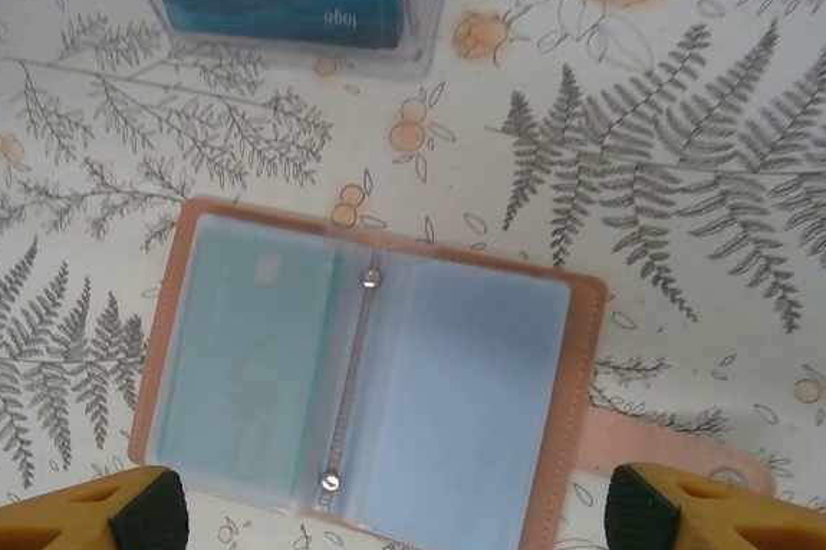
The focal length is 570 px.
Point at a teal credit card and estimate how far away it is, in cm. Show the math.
Location: (242, 361)
Opposite edges: (217, 493), (273, 230)
Size in pixels = √((273 - 217)² + (493 - 230)²) = 269 px
Real size ≈ 9.7 cm
Distance from the camera = focal length · real size / size in pixels = 570 · 9.7 / 269 = 20.6 cm
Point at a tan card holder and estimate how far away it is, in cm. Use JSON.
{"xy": [576, 375], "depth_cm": 18.8}
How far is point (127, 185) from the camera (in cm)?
22.9
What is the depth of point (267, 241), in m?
0.204
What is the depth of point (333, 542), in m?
0.203
